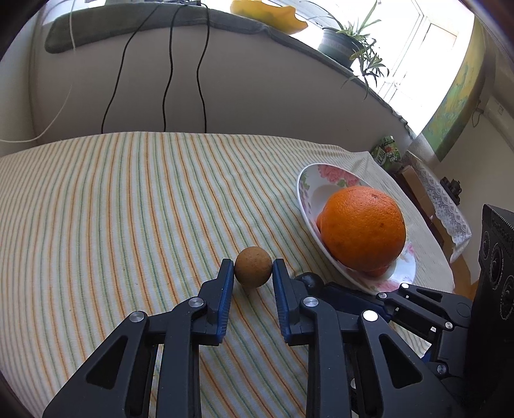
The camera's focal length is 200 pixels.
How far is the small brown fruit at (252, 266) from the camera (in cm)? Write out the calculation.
True span ≈ 2.5 cm
Opposite edges: (242, 250), (264, 284)
Apparent span = sqrt((264 - 242)^2 + (284 - 250)^2) = 40 px
Depth = focal length * true span / apparent span = 200 * 2.5 / 40 = 12.5 cm
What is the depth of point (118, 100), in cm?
24.5
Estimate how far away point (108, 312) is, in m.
0.08
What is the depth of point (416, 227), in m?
0.30
